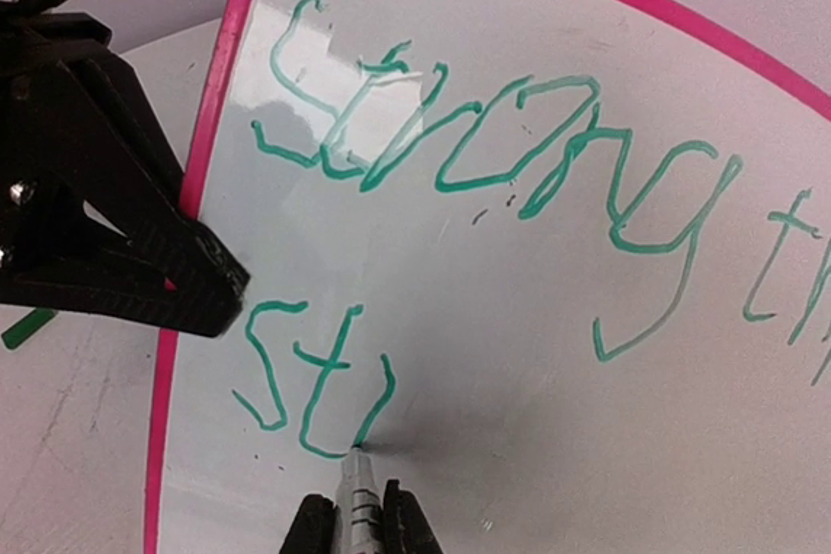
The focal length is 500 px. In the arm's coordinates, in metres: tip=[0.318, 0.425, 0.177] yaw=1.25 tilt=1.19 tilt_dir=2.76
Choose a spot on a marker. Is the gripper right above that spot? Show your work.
Marker: pixel (358, 487)
Going straight down, the gripper lands at: (366, 513)
Offset right in the picture ≈ -0.001 m
Offset up in the picture ≈ 0.007 m
Picture right, in the arm's axes = (cos(yaw), sin(yaw)) = (cos(1.25), sin(1.25)) = (0.315, 0.949)
Picture up, in the arm's axes = (-sin(yaw), cos(yaw)) = (-0.949, 0.315)
Move = offset right * picture right + offset up * picture up = -0.001 * (0.315, 0.949) + 0.007 * (-0.949, 0.315) = (-0.007, 0.001) m
Goal = tip + move = (0.318, 0.425) + (-0.007, 0.001) = (0.311, 0.426) m
Length of the move = sqrt((-0.007)^2 + 0.001^2) = 0.007 m
Lined up (within 0.02 m)? 0.007 < 0.02, so yes
